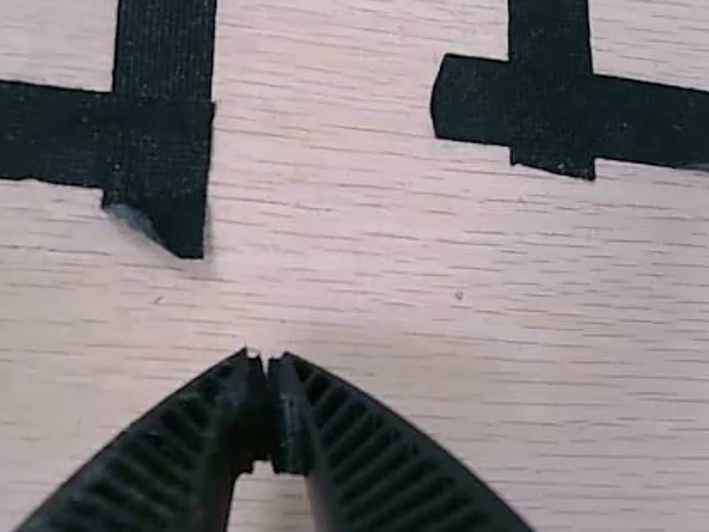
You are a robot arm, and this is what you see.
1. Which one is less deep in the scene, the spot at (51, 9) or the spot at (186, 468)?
the spot at (186, 468)
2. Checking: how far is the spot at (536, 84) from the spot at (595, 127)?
roughly 1.5 centimetres
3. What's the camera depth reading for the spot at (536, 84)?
roughly 16.3 centimetres
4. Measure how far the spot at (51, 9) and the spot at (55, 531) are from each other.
roughly 9.9 centimetres
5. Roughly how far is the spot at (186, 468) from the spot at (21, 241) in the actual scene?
roughly 5.9 centimetres
